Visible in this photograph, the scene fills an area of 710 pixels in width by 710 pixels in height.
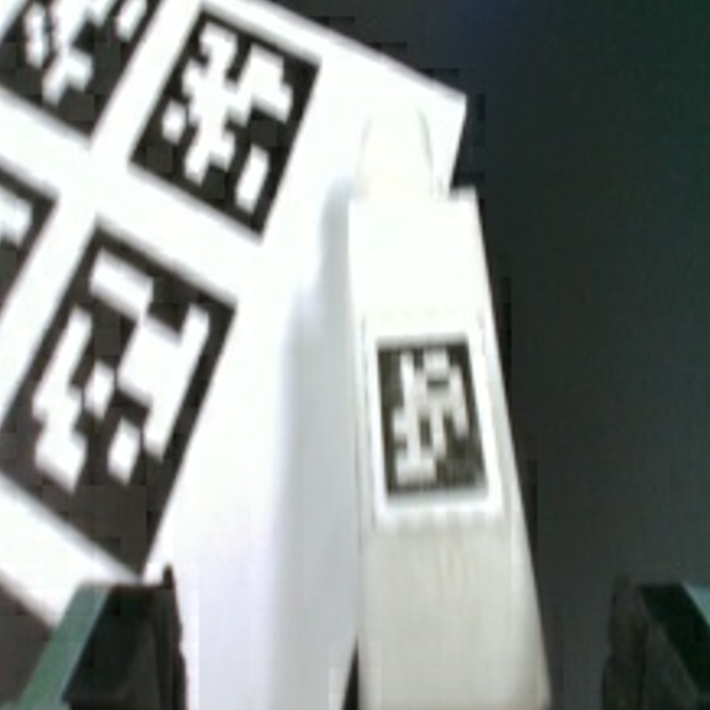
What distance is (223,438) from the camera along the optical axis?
134 millimetres

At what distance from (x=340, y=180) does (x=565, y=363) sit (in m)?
0.074

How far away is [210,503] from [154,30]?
0.108 m

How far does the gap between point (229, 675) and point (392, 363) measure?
54mm

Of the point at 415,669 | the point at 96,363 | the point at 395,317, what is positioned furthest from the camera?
the point at 96,363

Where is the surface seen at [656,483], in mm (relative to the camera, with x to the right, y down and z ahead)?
(77, 19, 132)

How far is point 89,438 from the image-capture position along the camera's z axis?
134mm

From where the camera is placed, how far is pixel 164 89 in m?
0.175

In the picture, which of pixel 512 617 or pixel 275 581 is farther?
pixel 275 581

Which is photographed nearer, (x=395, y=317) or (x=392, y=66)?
(x=395, y=317)

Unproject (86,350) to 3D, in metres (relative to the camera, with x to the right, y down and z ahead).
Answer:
(-0.074, -0.001, 0.142)

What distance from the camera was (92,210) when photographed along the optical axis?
0.519 feet

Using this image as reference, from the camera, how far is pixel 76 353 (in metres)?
0.142

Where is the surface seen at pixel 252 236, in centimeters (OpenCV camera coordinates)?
(-3.1, -2.0, 15.6)

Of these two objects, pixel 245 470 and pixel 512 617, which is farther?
pixel 245 470

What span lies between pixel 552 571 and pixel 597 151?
0.087 metres

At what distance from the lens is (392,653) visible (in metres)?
0.090

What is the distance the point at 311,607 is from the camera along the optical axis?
0.395 feet

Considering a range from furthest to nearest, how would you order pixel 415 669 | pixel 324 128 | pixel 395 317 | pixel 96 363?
1. pixel 324 128
2. pixel 96 363
3. pixel 395 317
4. pixel 415 669

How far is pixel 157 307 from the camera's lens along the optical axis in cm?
14.7

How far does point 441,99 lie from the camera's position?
0.176m

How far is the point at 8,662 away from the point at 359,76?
13.8cm

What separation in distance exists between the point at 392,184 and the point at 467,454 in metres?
0.051
